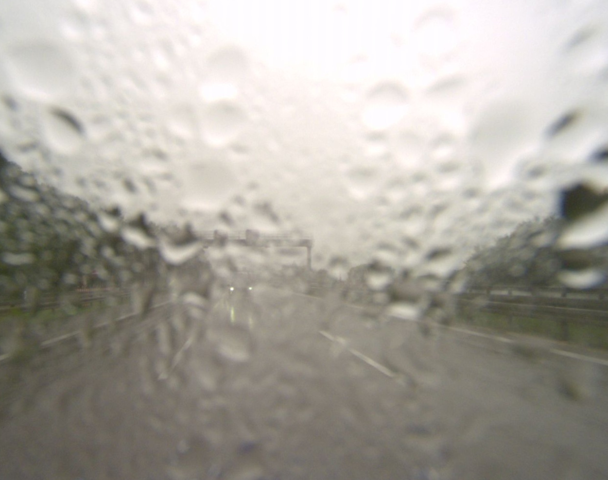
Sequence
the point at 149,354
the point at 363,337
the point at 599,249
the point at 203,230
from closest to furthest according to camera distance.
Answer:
the point at 149,354
the point at 363,337
the point at 203,230
the point at 599,249

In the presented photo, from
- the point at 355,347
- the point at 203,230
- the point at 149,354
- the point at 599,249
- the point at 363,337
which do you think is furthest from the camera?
the point at 599,249

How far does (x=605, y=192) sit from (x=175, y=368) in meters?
75.1

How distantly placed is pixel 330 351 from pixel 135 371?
428cm

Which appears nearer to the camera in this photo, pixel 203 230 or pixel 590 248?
pixel 203 230

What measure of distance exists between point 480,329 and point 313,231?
39502mm

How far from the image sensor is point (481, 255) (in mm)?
71846

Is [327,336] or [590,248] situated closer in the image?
[327,336]

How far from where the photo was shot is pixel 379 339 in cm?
1173

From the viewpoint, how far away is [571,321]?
34.3 ft

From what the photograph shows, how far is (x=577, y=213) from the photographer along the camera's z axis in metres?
59.7

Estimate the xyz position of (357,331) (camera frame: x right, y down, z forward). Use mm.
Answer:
(1454, 2751, 13442)

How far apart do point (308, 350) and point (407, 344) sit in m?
2.49

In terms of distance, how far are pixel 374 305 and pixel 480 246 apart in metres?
53.0

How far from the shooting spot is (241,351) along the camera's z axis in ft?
31.0

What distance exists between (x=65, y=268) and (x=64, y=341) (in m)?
51.1

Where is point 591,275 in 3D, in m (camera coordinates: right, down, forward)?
(32.49, 4.53, 58.05)

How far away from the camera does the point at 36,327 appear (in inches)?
621

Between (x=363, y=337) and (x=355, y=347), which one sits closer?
(x=355, y=347)

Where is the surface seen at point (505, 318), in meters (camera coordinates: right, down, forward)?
(5.09, 2.13, 12.51)

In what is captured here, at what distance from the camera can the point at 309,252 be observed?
174 ft

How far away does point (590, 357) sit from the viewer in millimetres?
9538

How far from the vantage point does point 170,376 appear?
23.6ft
